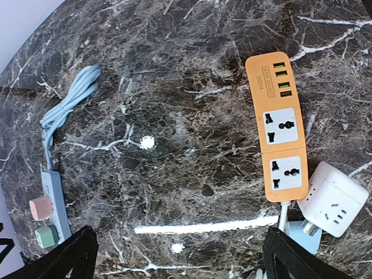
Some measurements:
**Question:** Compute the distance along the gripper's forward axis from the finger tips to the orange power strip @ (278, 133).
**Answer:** 11.0 cm

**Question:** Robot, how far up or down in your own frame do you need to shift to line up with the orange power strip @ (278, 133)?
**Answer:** up 1.2 cm

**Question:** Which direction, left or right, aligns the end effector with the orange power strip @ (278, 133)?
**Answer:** right

